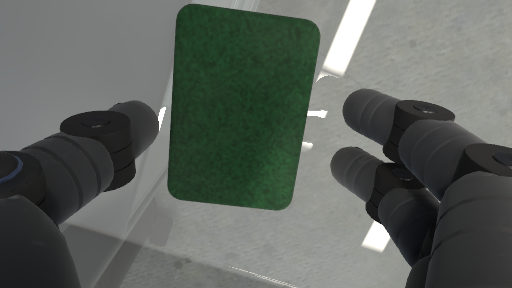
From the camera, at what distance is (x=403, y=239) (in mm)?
115

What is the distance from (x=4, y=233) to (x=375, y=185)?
0.417 ft

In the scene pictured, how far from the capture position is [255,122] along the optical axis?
152mm

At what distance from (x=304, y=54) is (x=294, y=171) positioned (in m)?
0.057

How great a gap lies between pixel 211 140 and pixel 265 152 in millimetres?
27

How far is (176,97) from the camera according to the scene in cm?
14.8

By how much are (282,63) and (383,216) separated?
3.09 inches

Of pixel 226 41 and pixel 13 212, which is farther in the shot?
pixel 226 41

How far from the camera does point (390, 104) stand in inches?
5.11

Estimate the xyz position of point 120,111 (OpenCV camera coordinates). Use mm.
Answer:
(-56, -14, 132)

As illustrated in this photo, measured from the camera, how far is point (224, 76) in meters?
0.145

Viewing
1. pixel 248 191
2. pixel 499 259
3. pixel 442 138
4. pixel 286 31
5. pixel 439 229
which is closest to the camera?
pixel 499 259

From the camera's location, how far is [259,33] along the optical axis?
0.140 meters

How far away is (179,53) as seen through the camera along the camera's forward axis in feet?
0.467

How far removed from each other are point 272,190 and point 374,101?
65 millimetres

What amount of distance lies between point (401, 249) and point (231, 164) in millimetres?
83

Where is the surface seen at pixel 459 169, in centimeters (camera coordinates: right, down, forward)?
(5.8, 0.7, 9.1)

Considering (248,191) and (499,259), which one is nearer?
(499,259)

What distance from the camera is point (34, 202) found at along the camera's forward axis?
0.283 feet

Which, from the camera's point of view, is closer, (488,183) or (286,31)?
(488,183)

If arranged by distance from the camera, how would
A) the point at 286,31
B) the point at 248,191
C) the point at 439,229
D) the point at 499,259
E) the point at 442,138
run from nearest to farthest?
the point at 499,259 → the point at 439,229 → the point at 442,138 → the point at 286,31 → the point at 248,191

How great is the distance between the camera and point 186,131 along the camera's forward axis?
0.153 m

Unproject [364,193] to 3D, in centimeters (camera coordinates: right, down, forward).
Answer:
(4.9, 2.2, 14.4)
